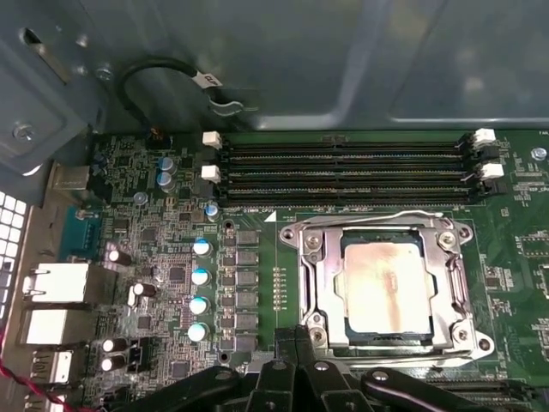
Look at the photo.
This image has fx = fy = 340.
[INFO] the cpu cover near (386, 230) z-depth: 17.9 centimeters
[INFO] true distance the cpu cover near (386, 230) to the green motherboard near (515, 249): 7.0 centimeters
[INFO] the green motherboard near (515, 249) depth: 17.9 centimeters
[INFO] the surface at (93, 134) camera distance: 20.1 centimeters
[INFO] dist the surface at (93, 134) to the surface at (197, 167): 6.7 centimeters
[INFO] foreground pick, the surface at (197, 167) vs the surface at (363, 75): The surface at (363, 75)
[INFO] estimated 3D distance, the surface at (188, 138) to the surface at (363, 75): 10.3 centimeters
